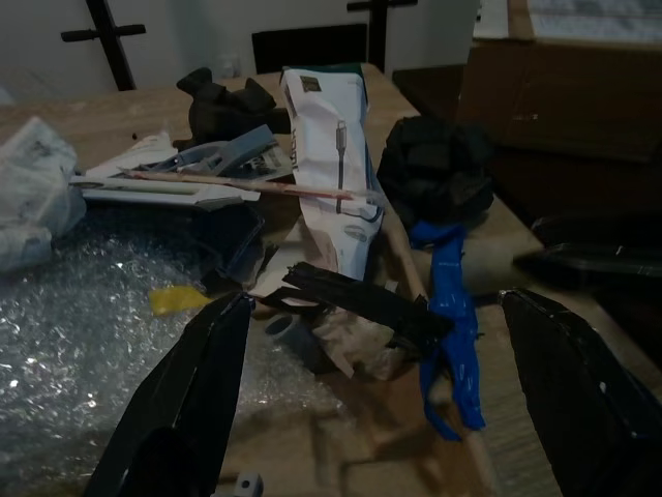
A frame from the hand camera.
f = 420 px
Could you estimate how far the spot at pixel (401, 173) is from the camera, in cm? Estimated at 32.2 cm.
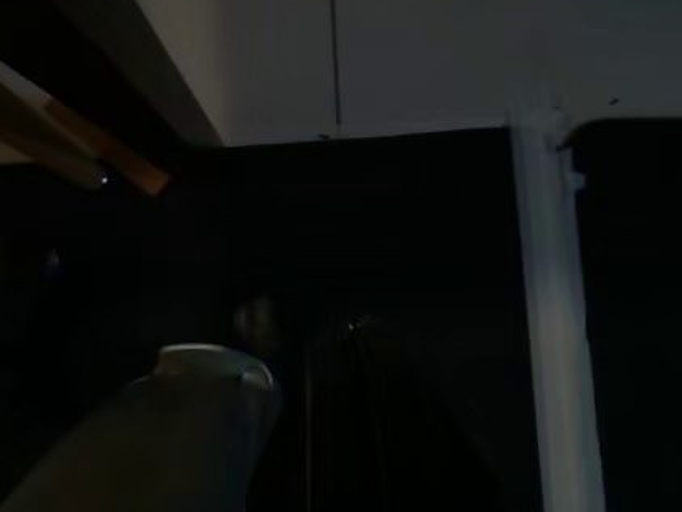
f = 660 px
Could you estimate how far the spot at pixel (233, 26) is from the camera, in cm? Estimated at 62.2 cm.
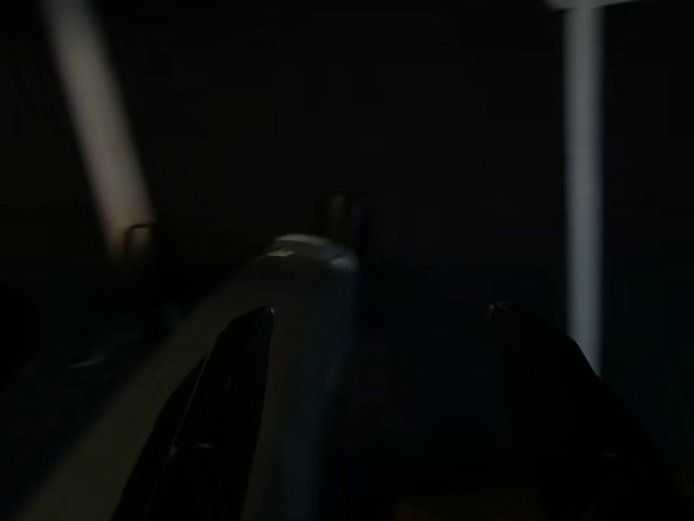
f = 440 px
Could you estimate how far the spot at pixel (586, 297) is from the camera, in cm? Estimated at 63.4 cm.
